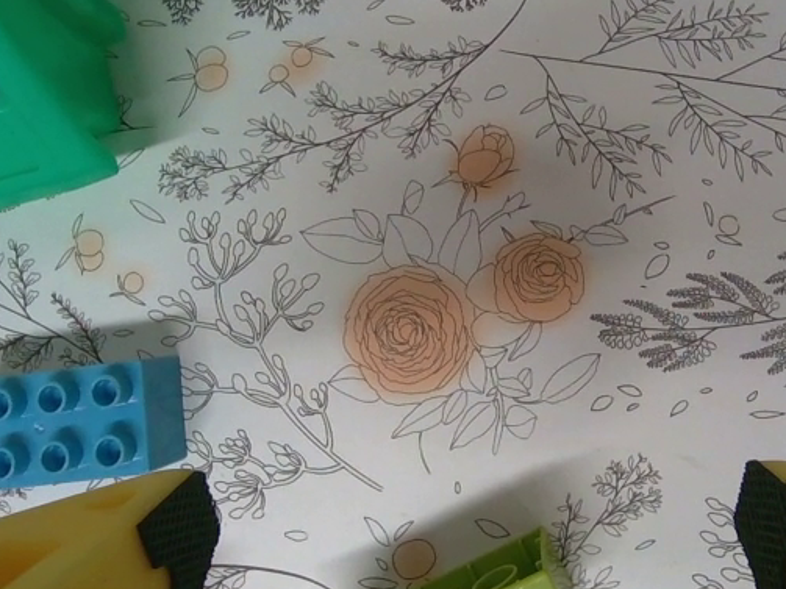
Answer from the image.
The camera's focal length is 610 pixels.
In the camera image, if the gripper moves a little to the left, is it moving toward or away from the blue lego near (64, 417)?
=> toward
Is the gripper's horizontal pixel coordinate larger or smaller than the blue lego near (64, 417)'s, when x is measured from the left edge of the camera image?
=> larger
